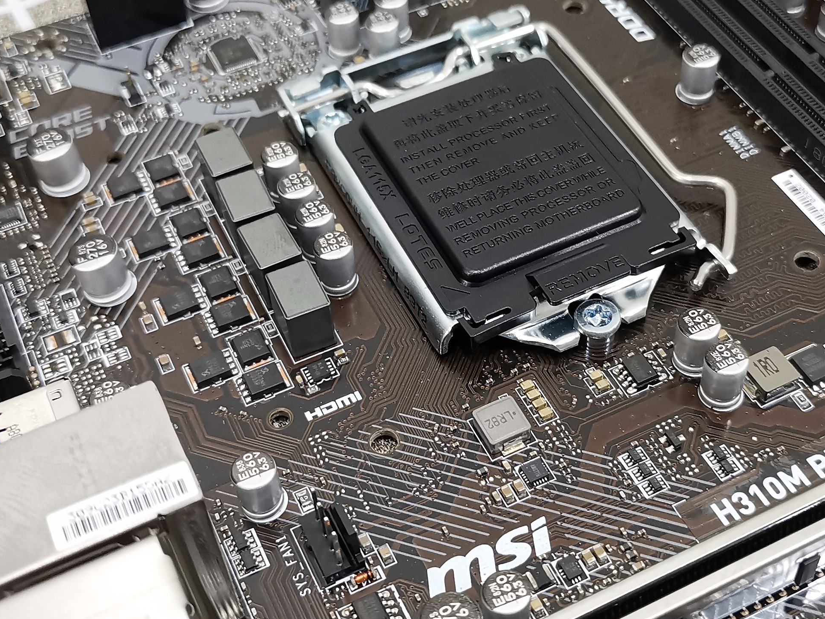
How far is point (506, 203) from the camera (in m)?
0.200
